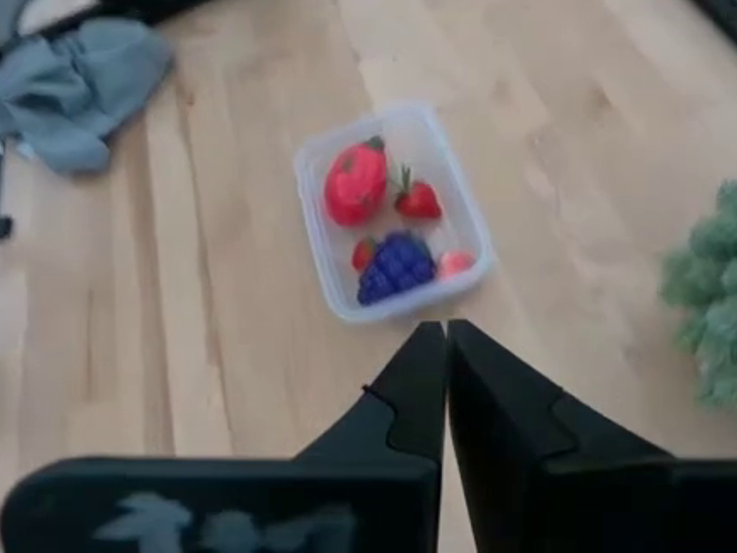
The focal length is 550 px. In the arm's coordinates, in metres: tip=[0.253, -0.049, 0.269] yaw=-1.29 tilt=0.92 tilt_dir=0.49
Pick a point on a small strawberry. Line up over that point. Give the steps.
Small strawberry: pixel (417, 198)
Spot straight below the gripper: (522, 497)
Gap right in the image ≈ -0.055 m
Gap up in the image ≈ 0.211 m
Image right, in the arm's axes = (cos(yaw), sin(yaw)) = (cos(-1.29), sin(-1.29)) = (0.277, -0.961)
Image up, in the arm's axes = (-sin(yaw), cos(yaw)) = (0.961, 0.277)
Move = gap right × image right + gap up × image up = -0.055 × (0.277, -0.961) + 0.211 × (0.961, 0.277) = (0.188, 0.111) m
Target = tip + move = (0.253, -0.049) + (0.188, 0.111) = (0.441, 0.062) m
Distance to move = √(0.188² + 0.111²) = 0.218 m
Lined up before moving (within 0.02 m)? 0.218 ≥ 0.02, so no
